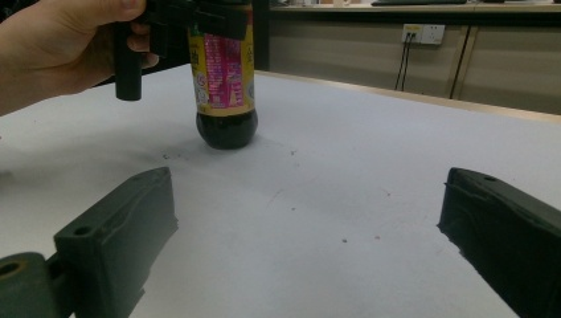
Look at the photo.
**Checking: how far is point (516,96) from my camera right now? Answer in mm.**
1195mm

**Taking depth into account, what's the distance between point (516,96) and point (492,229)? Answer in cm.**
148.8cm

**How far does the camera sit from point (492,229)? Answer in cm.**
7.3cm

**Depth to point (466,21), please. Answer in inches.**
46.4in

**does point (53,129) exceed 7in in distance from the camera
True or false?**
true

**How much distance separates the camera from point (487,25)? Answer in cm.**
115.6cm

